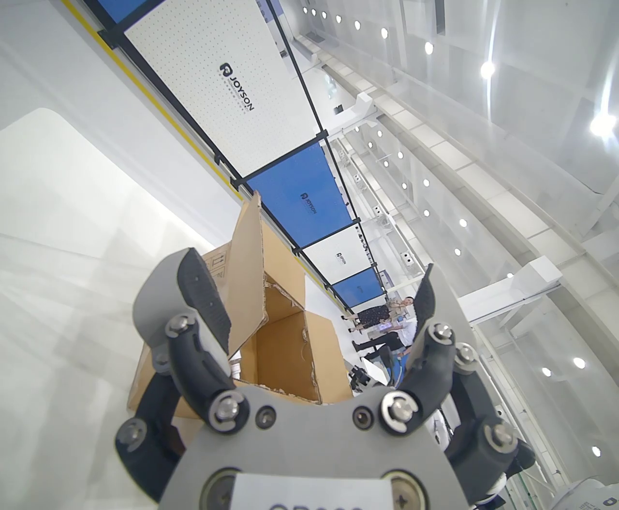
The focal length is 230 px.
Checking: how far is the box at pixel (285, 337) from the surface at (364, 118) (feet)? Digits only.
25.1
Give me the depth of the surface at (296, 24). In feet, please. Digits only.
23.8
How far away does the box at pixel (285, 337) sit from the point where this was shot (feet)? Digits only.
2.0
